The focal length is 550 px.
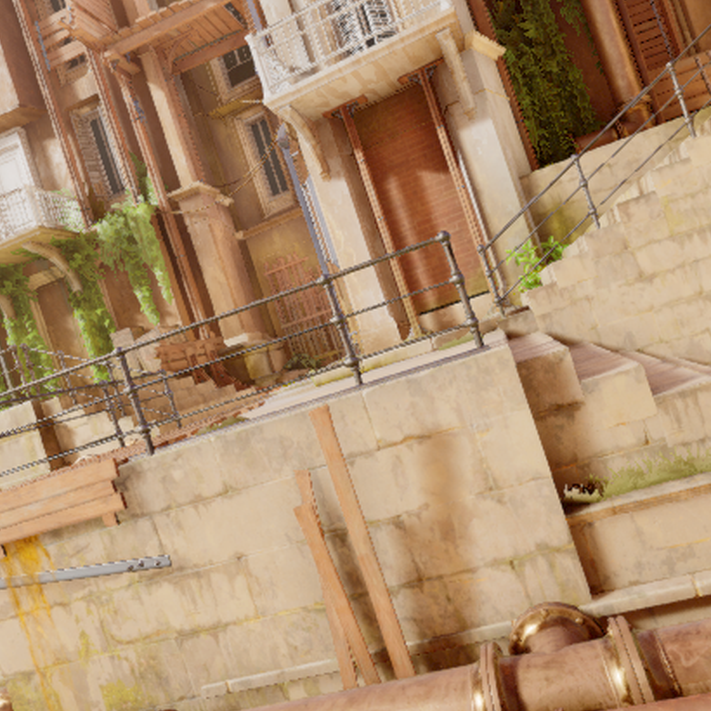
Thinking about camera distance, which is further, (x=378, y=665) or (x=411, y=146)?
(x=411, y=146)

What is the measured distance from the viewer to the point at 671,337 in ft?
21.7

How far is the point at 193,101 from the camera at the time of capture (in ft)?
54.6

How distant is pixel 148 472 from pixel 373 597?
222cm

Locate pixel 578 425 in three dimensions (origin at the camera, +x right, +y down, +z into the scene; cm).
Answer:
(175, 54, 424)

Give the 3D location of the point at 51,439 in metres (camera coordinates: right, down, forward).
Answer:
(-5.11, 1.40, 9.82)

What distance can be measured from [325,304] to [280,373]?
7.81 feet

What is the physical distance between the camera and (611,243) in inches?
263

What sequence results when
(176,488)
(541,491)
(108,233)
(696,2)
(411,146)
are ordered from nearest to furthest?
(541,491) < (176,488) < (411,146) < (696,2) < (108,233)

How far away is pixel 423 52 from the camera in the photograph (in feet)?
28.4

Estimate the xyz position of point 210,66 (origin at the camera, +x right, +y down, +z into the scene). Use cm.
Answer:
(-431, -871, 1669)

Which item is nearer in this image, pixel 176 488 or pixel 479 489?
pixel 479 489

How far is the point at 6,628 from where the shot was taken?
551 centimetres

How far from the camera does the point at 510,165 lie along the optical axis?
8998mm

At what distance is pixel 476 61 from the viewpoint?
29.3 feet

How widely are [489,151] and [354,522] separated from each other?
7.09 m

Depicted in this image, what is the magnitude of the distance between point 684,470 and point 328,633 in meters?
3.11

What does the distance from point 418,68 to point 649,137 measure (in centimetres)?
395

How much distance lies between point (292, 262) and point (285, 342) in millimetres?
2365

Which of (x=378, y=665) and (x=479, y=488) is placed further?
(x=378, y=665)

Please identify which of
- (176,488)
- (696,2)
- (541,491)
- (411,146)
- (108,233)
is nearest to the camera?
(541,491)

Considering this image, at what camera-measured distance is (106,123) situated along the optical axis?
15982 mm

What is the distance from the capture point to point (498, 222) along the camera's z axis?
9.12 metres
